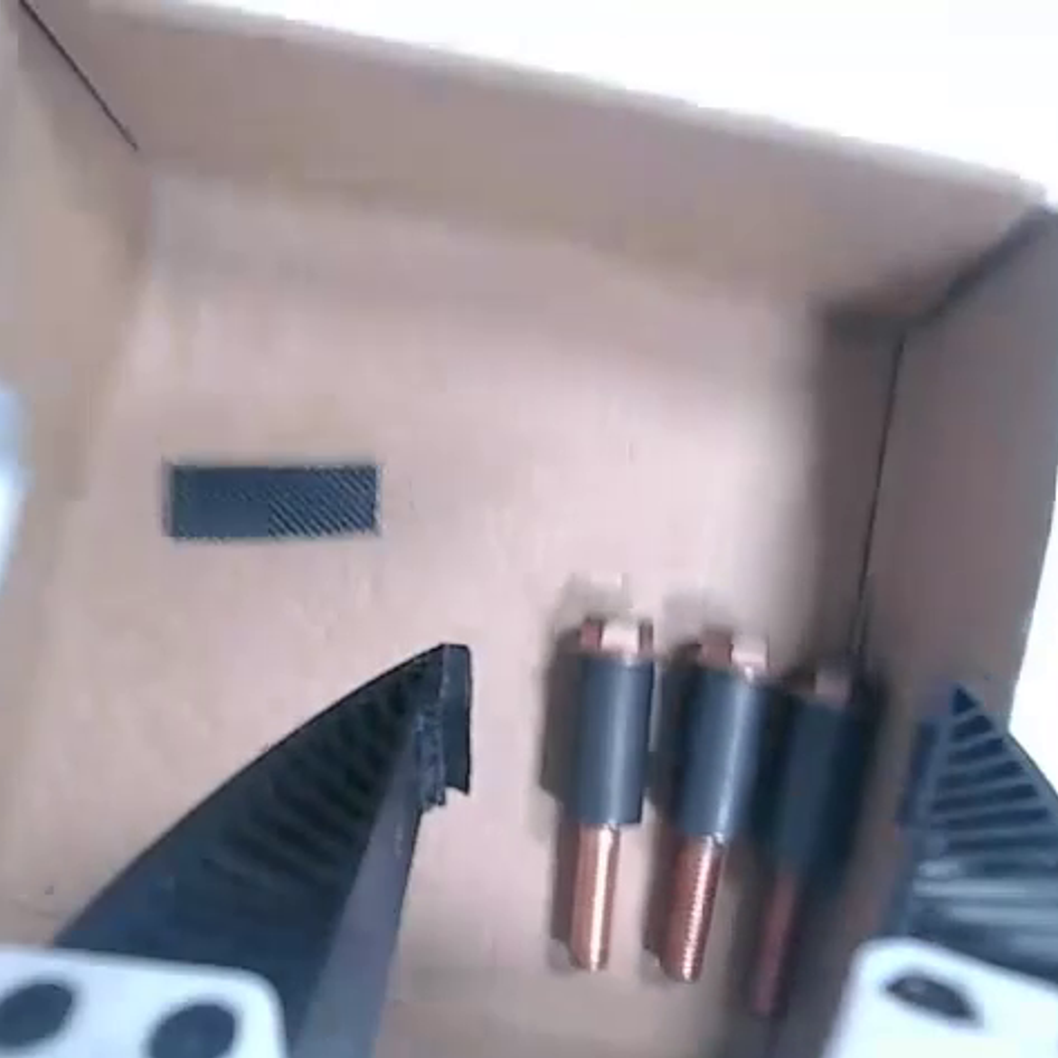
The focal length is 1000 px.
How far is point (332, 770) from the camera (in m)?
0.106
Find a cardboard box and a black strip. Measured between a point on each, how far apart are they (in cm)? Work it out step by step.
Cardboard box: pixel (477, 269), depth ≈ 25.1 cm
Black strip: pixel (274, 499), depth ≈ 24.4 cm
Offset across the image ≈ 7.5 cm
Depth offset = 25.1 - 24.4 = 0.7 cm
Straight-line distance = √(offset across the image² + depth offset²) = √(7.5² + 0.7²) = 7.5 cm
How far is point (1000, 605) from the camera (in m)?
0.180
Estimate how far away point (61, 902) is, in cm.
23.3
